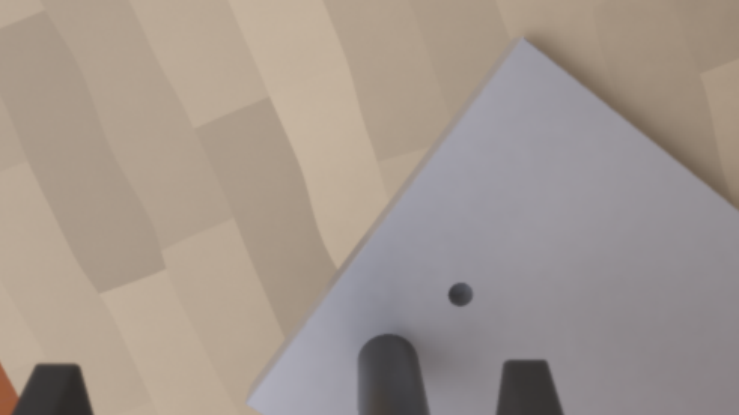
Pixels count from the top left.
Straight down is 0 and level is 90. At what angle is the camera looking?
about 11 degrees

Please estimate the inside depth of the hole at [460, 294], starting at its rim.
about 1.1 cm

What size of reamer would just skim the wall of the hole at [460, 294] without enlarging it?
about 0.7 cm

